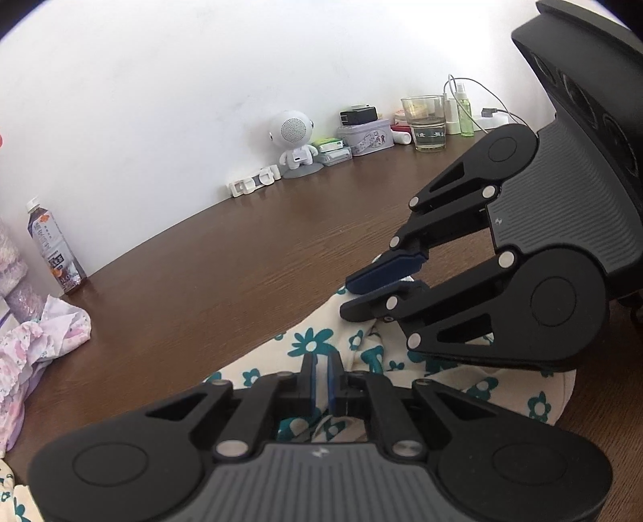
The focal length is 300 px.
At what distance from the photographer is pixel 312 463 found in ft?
0.178

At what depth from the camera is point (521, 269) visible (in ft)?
0.311

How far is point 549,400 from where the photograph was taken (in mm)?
100

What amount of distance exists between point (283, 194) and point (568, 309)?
0.468m

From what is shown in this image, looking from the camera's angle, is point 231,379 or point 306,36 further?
point 306,36

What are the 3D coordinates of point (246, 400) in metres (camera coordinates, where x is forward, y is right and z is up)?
(0.087, -0.023, -0.034)

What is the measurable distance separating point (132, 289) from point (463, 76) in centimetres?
97.8

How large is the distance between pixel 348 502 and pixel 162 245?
20.63 inches

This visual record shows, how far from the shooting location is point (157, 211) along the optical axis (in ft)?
1.738

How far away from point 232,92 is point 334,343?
554 mm

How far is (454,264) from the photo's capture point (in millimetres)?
229

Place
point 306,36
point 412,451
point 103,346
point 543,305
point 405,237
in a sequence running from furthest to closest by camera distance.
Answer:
point 306,36 → point 103,346 → point 405,237 → point 543,305 → point 412,451

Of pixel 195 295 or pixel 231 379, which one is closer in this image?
pixel 231 379

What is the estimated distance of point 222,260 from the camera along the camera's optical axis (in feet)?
1.128

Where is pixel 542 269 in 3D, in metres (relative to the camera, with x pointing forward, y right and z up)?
(0.087, 0.081, 0.008)

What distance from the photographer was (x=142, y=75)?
383mm

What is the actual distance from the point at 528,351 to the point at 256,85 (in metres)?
0.631

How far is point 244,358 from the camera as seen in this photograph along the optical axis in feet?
0.618

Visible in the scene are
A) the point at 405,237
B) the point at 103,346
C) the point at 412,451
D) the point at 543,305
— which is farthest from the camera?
the point at 103,346

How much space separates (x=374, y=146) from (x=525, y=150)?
523mm

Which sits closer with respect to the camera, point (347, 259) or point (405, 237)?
point (405, 237)

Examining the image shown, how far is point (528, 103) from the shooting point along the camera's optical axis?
78.7 cm

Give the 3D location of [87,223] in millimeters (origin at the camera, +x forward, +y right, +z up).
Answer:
(465, -481, 138)
